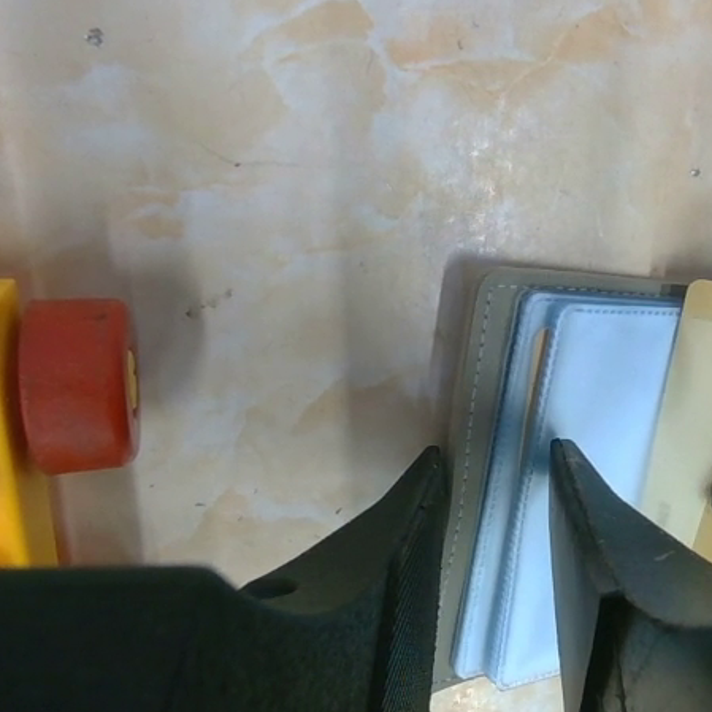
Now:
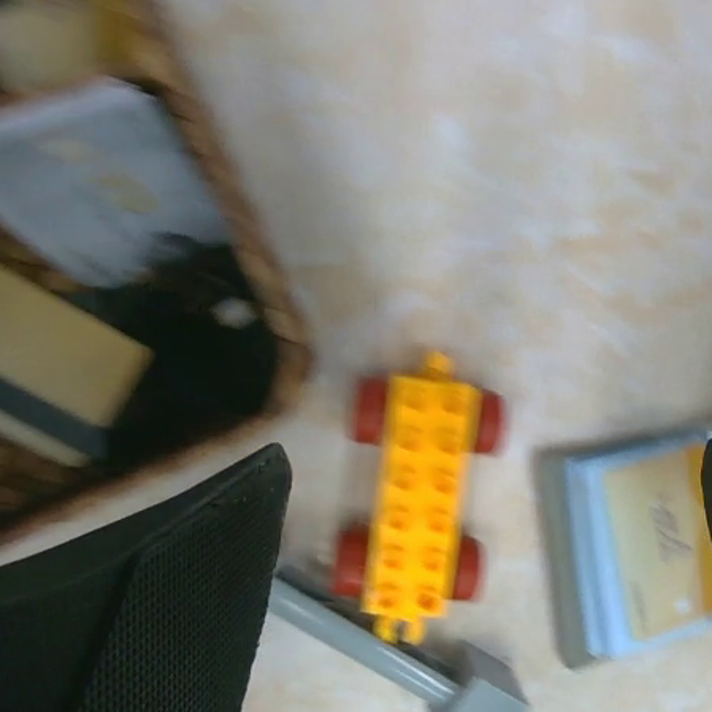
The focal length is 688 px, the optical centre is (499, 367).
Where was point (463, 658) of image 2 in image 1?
out of view
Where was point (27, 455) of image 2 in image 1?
out of view
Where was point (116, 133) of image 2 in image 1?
out of view
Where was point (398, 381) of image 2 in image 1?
out of view
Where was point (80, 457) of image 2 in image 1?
out of view
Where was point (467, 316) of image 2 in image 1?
out of view
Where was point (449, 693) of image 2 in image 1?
out of view
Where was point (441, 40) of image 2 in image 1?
out of view
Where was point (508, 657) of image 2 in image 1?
out of view
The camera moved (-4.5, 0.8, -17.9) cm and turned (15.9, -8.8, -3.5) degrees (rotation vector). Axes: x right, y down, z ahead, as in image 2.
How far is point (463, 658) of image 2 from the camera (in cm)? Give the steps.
Match in image 1: out of view, so can't triangulate
Depth ≈ 30.3 cm
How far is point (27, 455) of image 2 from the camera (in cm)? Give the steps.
Match in image 1: out of view, so can't triangulate
Depth ≈ 26.0 cm
